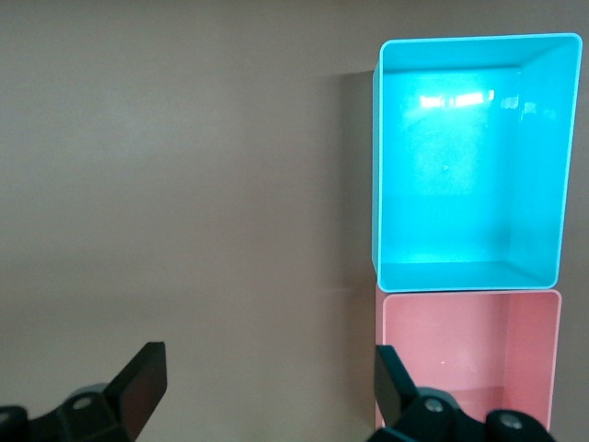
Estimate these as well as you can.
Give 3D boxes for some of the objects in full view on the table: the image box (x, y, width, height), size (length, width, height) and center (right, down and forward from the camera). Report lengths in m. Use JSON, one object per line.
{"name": "blue plastic bin", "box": [373, 34, 209, 258], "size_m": [0.325, 0.248, 0.092], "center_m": [0.230, -0.071, 0.501]}

